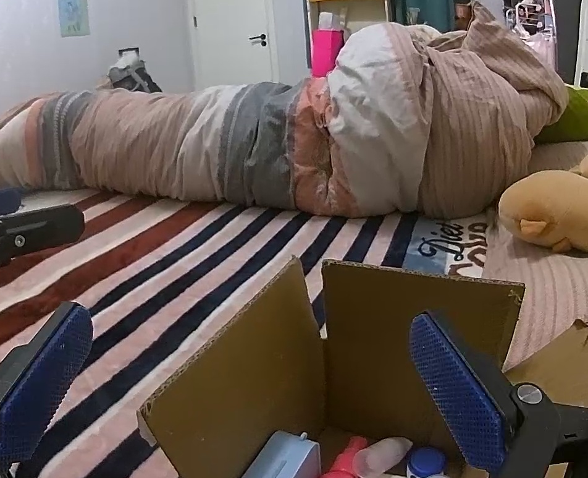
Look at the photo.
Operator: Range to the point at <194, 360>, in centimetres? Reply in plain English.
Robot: Maybe 16.8 centimetres.
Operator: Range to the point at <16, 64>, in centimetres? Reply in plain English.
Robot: Maybe 182.5 centimetres.
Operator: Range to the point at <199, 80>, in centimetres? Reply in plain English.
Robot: Maybe 345.9 centimetres.
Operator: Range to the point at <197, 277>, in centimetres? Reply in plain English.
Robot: Maybe 55.8 centimetres.
